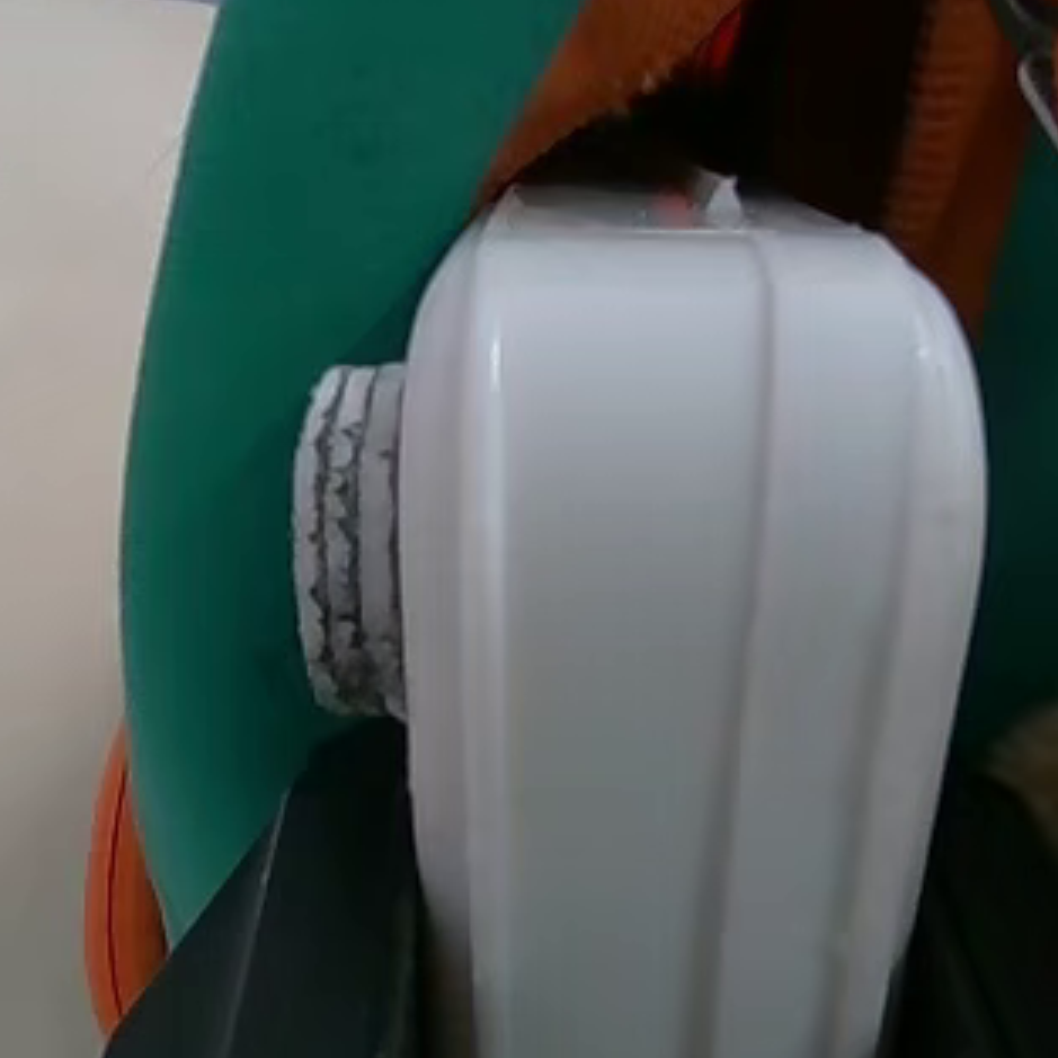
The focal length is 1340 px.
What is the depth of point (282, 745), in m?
0.09
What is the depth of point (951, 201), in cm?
7.6
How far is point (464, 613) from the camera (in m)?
0.06
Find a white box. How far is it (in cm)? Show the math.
Position in the image: (677, 461)
Opposite edges: (417, 828), (931, 828)
Size in the image = 931 - 417 = 514 px
Actual size ~ 2.6 cm
Depth = focal length * actual size / size in the image = 1340 * 2.6 / 514 = 6.8 cm
